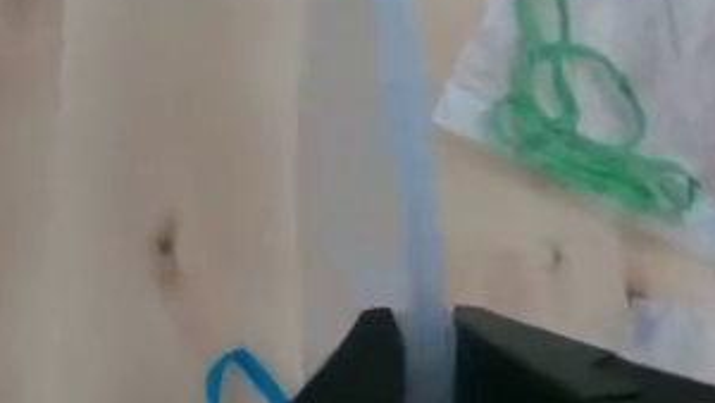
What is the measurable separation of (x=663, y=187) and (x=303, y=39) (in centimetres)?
16.4

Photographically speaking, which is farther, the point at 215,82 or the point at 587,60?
the point at 587,60

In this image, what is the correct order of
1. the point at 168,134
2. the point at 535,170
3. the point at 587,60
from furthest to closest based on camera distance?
1. the point at 587,60
2. the point at 535,170
3. the point at 168,134

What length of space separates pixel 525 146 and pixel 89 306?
0.596ft

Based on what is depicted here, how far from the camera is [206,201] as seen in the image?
0.285 meters

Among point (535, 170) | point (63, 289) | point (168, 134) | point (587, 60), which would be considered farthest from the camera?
point (587, 60)

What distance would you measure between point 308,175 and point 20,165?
0.105 m

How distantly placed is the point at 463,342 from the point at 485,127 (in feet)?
0.776

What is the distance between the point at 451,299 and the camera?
295 mm

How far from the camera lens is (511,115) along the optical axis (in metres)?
0.324

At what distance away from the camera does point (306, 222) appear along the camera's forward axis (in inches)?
11.49

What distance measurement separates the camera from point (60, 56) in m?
0.289

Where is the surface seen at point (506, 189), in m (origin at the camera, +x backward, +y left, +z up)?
(-0.315, -0.060, 0.005)

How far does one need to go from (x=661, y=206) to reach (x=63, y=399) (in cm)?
24.7

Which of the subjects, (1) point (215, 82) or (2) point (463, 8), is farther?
(2) point (463, 8)

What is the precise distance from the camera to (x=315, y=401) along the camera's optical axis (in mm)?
73

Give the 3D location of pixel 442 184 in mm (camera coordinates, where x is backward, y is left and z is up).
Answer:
(-309, -33, 7)

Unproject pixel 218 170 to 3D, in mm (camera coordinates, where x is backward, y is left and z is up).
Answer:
(-290, 52, 12)

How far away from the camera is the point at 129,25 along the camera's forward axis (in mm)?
299

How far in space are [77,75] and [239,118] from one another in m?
0.062

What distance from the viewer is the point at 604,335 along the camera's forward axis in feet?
1.000

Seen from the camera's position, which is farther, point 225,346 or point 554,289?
point 554,289

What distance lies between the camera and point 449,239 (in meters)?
0.302
